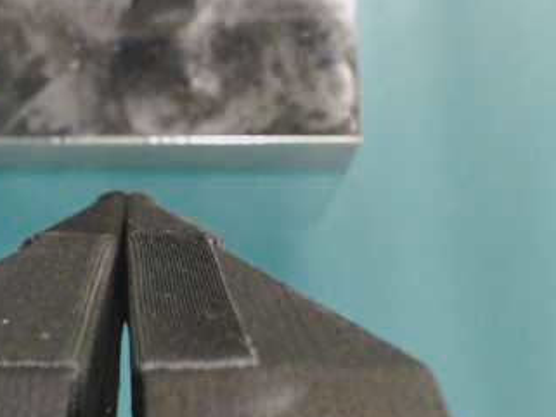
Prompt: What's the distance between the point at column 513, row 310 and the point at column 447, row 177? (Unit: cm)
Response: Estimated: 3.9 cm.

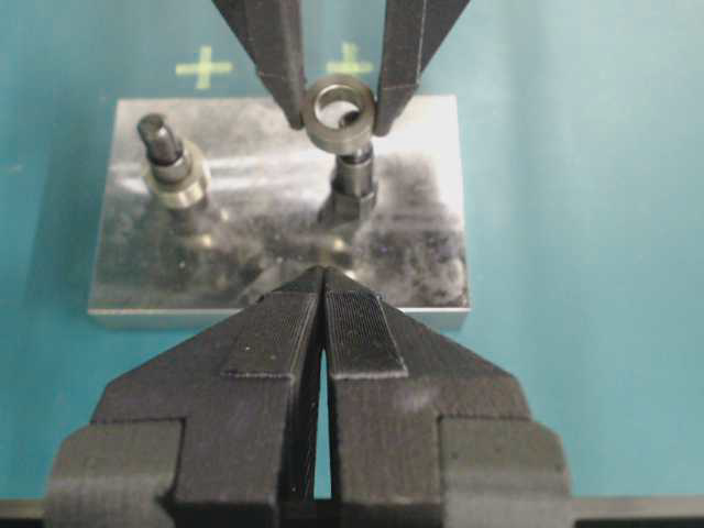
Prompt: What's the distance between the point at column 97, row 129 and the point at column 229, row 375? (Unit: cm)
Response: Estimated: 26.6 cm.

